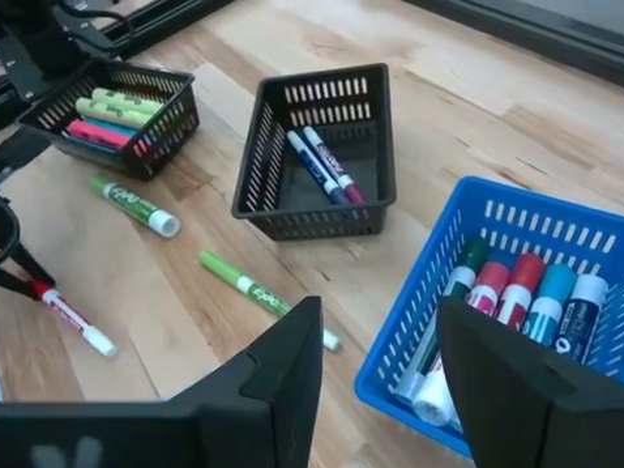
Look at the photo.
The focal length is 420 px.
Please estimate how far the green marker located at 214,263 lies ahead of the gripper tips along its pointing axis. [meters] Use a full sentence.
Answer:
The approach depth from the fingertips to the green marker located at 214,263 is about 0.200 m.
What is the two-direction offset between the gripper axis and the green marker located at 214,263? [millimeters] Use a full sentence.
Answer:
In the gripper's frame, pointing the fingers straight at the green marker located at 214,263 calls for a shift of 107 mm to the left and 75 mm down.
